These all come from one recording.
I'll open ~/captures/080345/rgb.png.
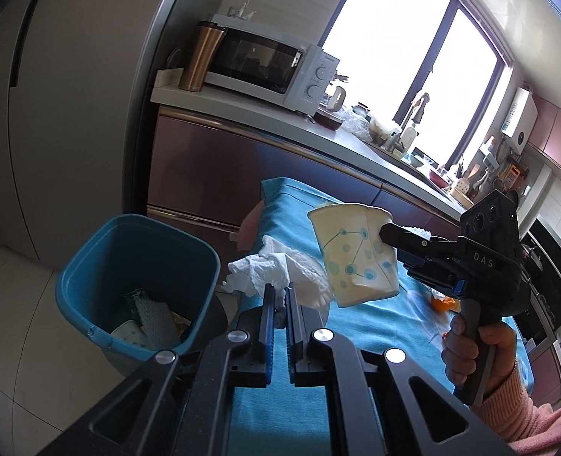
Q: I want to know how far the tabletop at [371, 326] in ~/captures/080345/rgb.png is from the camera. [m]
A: 0.260
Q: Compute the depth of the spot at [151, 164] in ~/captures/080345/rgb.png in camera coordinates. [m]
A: 0.584
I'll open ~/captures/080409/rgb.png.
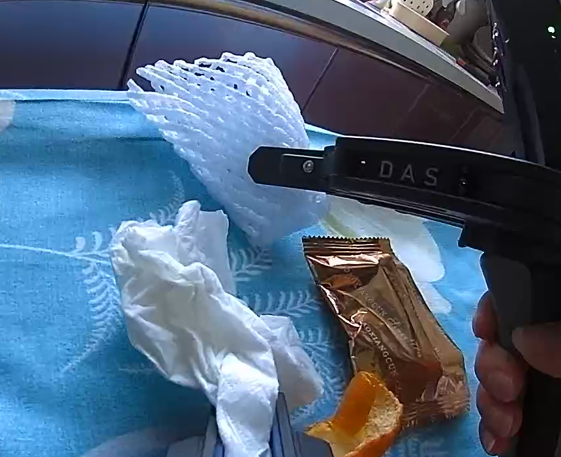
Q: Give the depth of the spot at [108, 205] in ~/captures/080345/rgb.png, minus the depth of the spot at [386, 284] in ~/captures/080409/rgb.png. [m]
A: 0.338
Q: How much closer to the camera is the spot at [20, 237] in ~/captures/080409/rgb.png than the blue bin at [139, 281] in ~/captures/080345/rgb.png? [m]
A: 0.228
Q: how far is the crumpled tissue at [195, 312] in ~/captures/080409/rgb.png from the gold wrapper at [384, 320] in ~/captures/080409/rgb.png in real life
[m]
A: 0.098
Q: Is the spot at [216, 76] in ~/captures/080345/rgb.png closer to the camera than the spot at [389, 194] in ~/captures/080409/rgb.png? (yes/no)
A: No.
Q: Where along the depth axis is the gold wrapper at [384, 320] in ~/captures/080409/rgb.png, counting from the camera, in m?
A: 0.179
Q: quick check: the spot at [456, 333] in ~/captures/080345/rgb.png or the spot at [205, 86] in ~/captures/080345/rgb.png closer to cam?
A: spot at [456, 333] in ~/captures/080345/rgb.png
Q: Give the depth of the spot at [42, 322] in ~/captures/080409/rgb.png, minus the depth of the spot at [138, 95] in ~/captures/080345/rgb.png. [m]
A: -0.288
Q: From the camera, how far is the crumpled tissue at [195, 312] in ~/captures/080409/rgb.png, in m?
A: 0.117
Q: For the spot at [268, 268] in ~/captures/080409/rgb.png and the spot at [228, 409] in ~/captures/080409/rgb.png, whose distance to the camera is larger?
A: spot at [268, 268] in ~/captures/080409/rgb.png
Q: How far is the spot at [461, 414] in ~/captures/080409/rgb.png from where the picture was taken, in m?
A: 0.183
